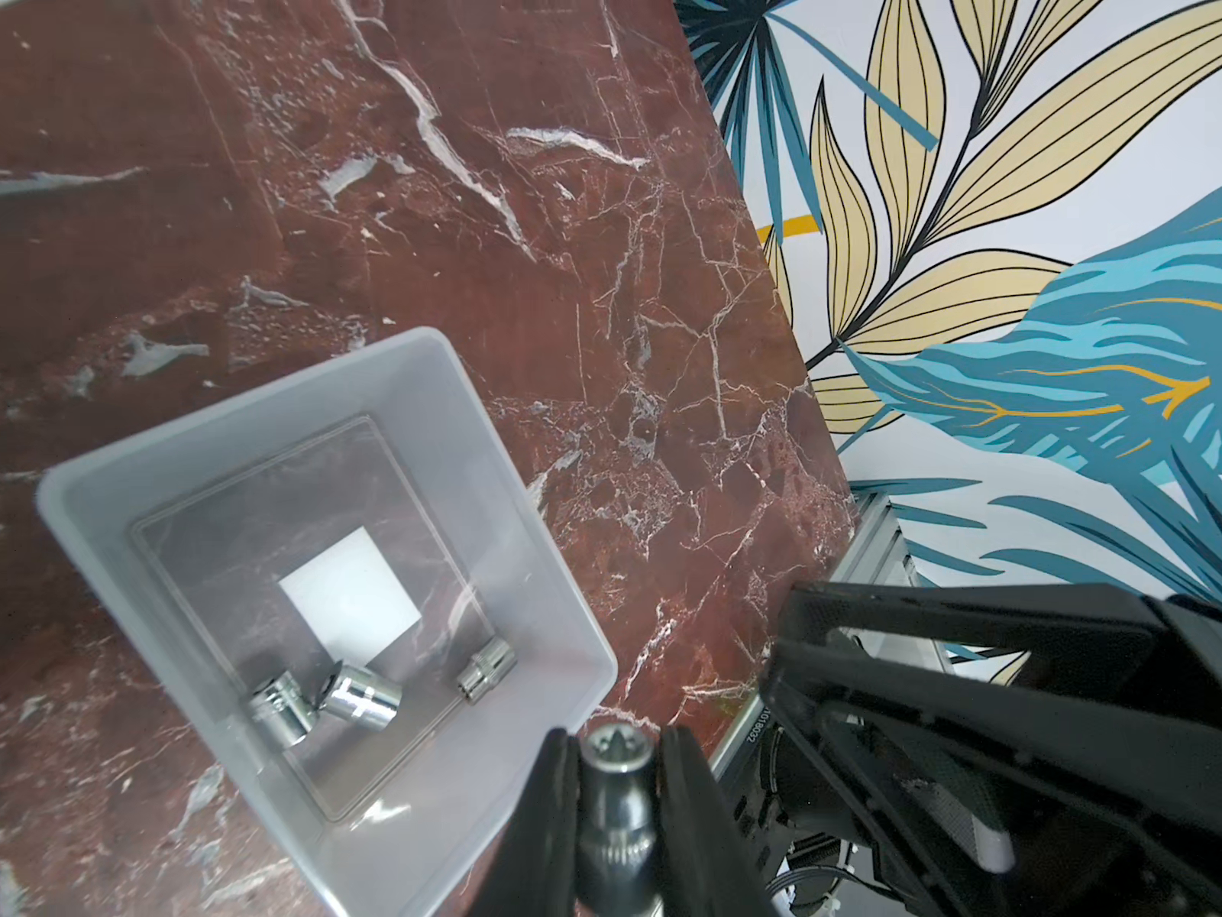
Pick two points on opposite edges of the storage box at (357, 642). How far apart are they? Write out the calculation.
Actual size ≈ 14.6 cm
Edges: (229, 399), (474, 864)
Size in pixels = sqrt((474 - 229)^2 + (864 - 399)^2) = 526 px
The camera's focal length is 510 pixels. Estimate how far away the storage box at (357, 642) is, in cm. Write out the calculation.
Distance from the camera = focal length * actual size / size in pixels = 510 * 14.6 / 526 = 14.2 cm
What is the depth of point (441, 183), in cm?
27.4
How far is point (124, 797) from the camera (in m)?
0.161
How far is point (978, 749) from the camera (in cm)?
9.8
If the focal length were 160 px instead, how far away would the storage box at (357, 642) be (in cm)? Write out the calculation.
Distance from the camera = focal length * actual size / size in pixels = 160 * 14.6 / 526 = 4.4 cm
